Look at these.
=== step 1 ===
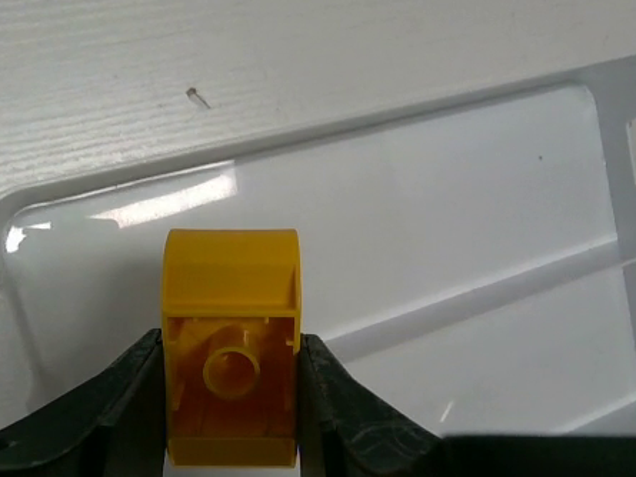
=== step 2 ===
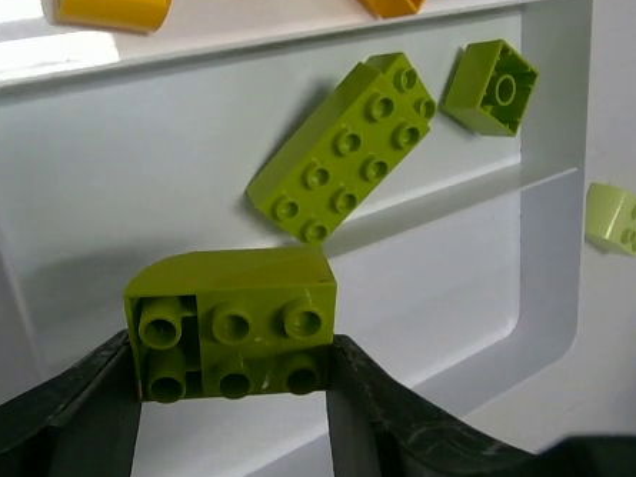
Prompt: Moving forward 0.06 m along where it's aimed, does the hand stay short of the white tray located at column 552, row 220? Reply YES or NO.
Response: YES.

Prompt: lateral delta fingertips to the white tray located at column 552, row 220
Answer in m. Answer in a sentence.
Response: The side offset from the fingertips to the white tray located at column 552, row 220 works out to 0.162 m right.

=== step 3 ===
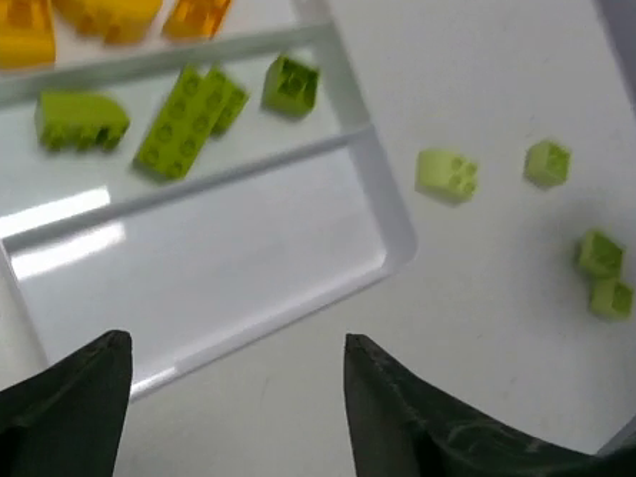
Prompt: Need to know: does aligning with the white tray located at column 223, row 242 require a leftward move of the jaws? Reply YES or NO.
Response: YES.

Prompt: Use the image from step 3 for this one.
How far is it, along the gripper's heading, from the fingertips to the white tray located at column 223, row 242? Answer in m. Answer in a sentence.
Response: The axial distance from the jaws to the white tray located at column 223, row 242 is 0.175 m.

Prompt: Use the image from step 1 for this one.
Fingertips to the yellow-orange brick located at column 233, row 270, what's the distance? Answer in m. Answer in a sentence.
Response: Distance from the claw tips to the yellow-orange brick located at column 233, row 270 is estimated at 0.025 m.

